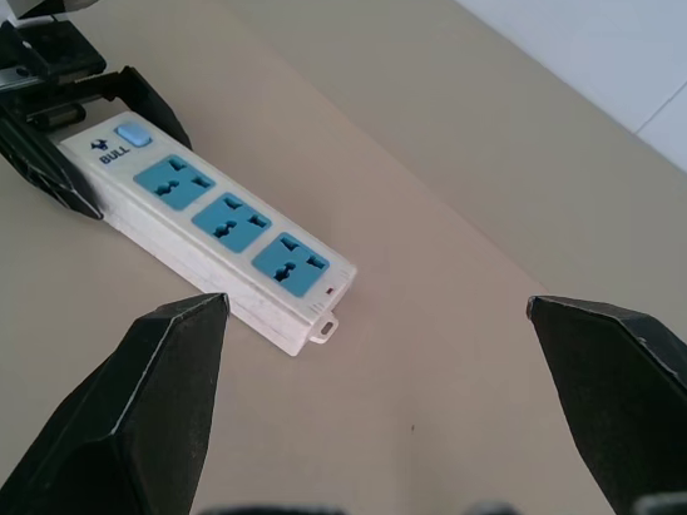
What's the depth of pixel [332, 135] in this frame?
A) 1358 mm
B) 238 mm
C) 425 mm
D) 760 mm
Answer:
C
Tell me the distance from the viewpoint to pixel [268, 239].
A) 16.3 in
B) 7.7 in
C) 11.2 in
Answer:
C
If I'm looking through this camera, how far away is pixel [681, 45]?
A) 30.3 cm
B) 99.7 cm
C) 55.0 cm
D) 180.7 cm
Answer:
C
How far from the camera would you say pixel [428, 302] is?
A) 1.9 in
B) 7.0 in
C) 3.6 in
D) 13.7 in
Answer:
D
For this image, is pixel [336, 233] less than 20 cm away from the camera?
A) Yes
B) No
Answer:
B
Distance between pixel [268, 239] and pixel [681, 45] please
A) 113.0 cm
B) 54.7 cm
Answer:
B
